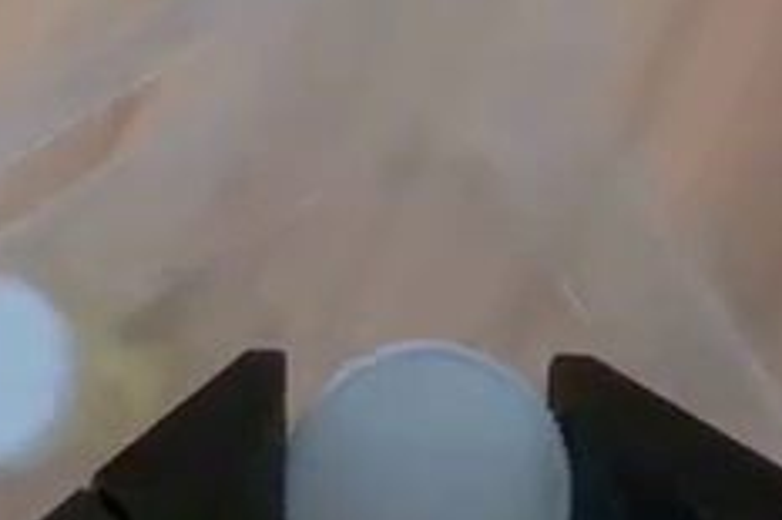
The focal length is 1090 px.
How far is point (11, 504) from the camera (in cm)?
20.1
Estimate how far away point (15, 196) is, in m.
0.208
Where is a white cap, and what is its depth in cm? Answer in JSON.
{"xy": [431, 454], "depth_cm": 8.7}
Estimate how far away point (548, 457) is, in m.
0.091
